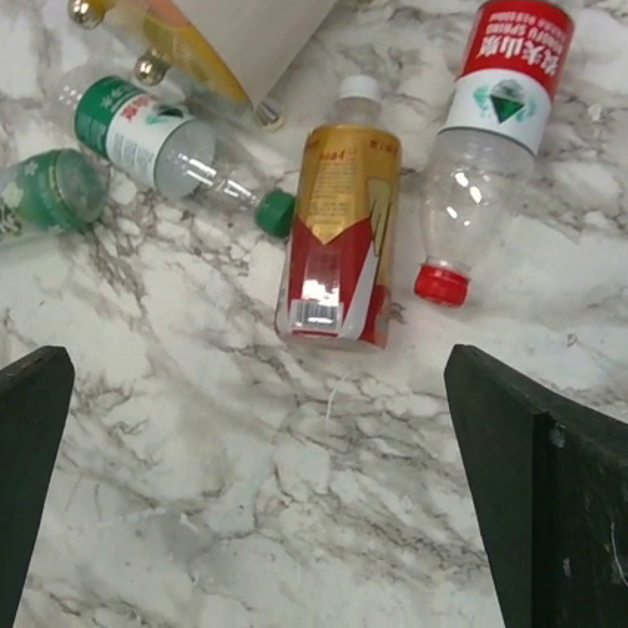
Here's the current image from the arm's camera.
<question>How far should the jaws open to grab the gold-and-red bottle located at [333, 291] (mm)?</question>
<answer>61 millimetres</answer>
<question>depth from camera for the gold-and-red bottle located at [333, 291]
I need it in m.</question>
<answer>0.383 metres</answer>
